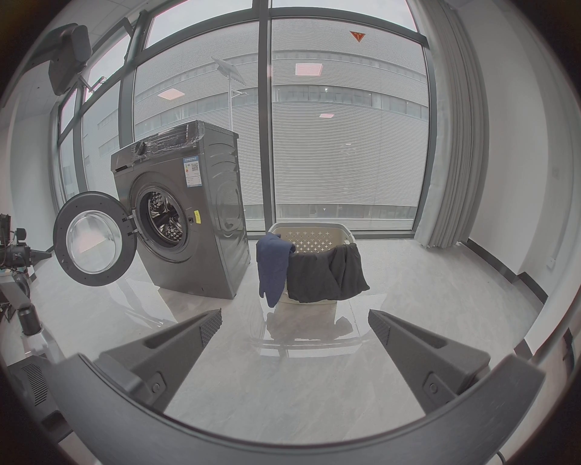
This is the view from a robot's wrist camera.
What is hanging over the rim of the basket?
A blue cloth and a black cloth are hanging over the basket's rim.

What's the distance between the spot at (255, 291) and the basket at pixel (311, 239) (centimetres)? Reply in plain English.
42.9 cm or so.

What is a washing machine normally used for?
It is normally used for washing clothes and other laundry.

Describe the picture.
A fisheye view past two gripper jaws shows a dark front-loading washing machine with its door open beside a basket of clothes, in front of large windows.

